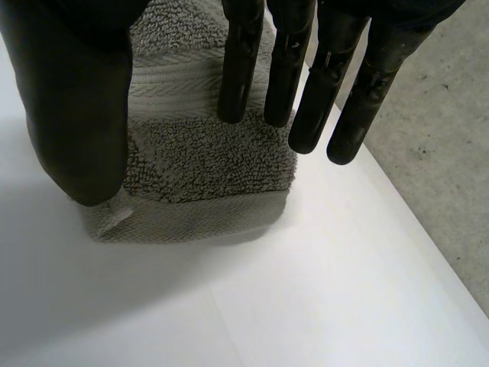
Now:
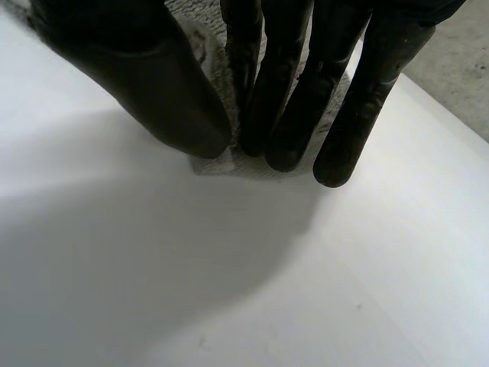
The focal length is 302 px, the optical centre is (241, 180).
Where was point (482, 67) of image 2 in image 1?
[424, 151]
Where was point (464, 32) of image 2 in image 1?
[414, 117]
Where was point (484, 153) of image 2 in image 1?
[411, 228]
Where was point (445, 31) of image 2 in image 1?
[401, 112]
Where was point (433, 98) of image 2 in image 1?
[380, 167]
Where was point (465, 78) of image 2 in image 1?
[409, 157]
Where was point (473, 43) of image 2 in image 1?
[420, 128]
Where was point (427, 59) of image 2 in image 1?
[382, 131]
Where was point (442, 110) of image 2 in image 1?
[385, 180]
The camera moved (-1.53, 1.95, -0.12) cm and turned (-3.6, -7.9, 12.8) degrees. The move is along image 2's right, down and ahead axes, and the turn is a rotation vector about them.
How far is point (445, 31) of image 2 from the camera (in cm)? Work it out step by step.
Same point in image 1: (401, 112)
Lens distortion: small
Without the rotation = (401, 112) rotated by (3.6, 7.9, -12.8) degrees = (439, 42)
Disparity in y = 42 − 31 = 11 px
Pixels from centre = 42 − 180 = -138 px
Depth = (focal length × move down − pixels from centre × move ahead) ÷ disparity = (302 × 1.95 − (-138) × (-0.12)) ÷ 11 = (588.9 − 16.56) ÷ 11 = 572.34 ÷ 11 = 52.0 cm
